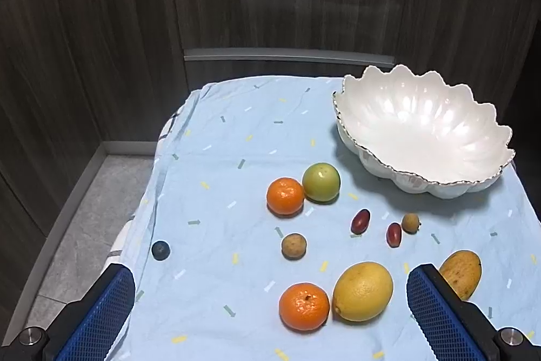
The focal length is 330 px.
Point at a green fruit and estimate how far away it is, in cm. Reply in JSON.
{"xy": [321, 181], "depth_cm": 39.1}
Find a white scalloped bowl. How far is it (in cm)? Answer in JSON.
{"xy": [420, 132], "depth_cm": 50.1}
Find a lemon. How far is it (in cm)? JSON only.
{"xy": [362, 289], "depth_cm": 27.5}
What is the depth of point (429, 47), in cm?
78.0
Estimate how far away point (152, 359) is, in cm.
26.7
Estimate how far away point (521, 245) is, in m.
0.340
